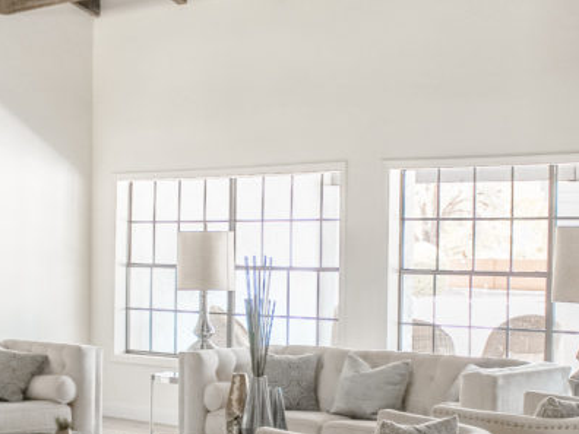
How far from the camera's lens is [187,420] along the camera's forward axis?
286 inches

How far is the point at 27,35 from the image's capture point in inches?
400

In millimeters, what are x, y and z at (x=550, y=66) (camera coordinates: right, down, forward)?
(1704, -980, 7806)

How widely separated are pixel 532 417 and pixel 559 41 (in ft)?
12.2

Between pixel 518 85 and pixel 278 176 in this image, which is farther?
pixel 278 176

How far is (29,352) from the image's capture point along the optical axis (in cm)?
756

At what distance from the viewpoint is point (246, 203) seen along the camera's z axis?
31.6ft

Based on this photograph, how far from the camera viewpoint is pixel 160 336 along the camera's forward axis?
398 inches

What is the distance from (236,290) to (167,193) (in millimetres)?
1181

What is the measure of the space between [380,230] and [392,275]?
0.34m

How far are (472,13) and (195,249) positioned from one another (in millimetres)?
2491

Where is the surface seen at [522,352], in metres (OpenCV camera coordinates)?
(1.57, 0.92, 7.95)

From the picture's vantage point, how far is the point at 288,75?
9.18 m

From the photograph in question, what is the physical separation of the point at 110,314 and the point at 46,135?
166cm

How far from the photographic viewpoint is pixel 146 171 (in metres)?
10.2

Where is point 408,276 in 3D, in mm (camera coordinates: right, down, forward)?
(859, 434, 8537)

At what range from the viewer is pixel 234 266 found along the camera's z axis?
872cm

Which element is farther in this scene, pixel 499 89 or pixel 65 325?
pixel 65 325

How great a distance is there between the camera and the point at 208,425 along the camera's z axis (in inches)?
285

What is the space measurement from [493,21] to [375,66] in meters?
0.99

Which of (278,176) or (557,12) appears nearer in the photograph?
(557,12)
